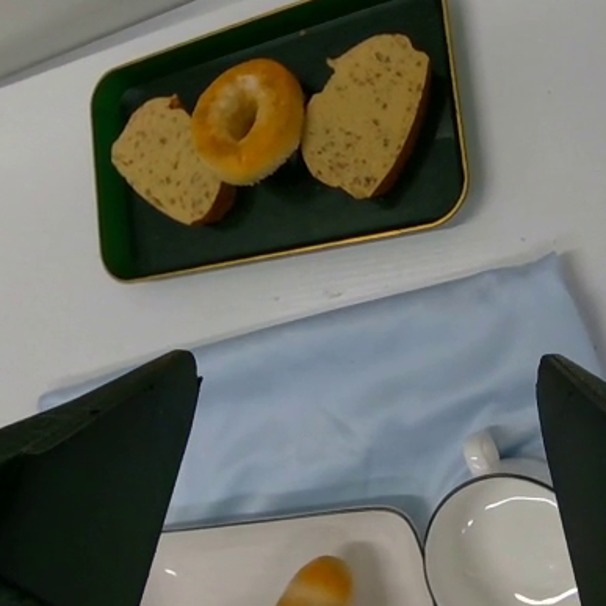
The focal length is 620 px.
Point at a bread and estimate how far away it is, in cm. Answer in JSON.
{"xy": [365, 116], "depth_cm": 41.0}
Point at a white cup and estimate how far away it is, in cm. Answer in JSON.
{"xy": [501, 581], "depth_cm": 37.9}
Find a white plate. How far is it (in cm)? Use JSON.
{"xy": [220, 578], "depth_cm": 45.3}
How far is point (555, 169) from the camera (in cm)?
39.2
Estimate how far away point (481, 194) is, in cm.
40.9
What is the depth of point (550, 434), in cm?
13.7
